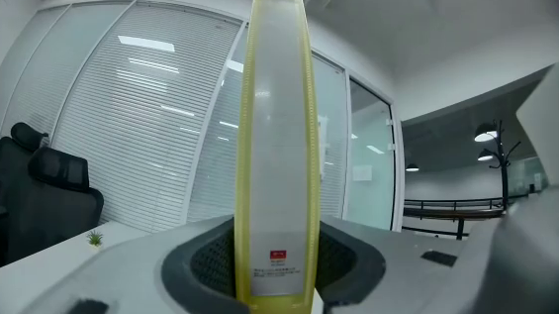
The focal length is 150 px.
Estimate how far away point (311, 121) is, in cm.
7.3
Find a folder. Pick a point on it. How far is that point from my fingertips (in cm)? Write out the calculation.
Where the fingertips would meet: at (280, 209), depth ≈ 11.0 cm
Folder: at (273, 186), depth ≈ 6.6 cm
Ahead = object depth − fingertip depth = 6.6 − 11.0 = -4.4 cm
Right of the fingertips ≈ -0.7 cm
Down from the fingertips ≈ -3.2 cm
Straight-line distance = √(ahead² + right² + down²) = √((-4.4)² + (-0.7)² + (-3.2)²) = 5.5 cm
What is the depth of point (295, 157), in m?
0.069
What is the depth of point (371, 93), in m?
1.597
